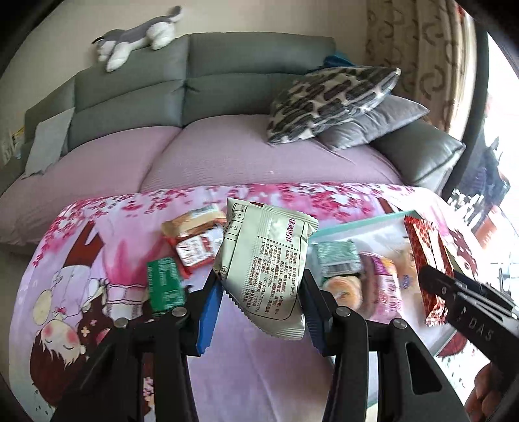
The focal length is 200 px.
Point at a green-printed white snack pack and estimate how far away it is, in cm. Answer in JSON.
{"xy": [258, 266], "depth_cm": 10.3}
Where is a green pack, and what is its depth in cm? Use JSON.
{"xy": [166, 292], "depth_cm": 19.9}
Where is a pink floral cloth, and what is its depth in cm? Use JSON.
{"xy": [92, 255], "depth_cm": 23.4}
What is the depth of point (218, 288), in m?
0.10
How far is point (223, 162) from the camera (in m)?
0.45
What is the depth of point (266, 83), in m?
0.74
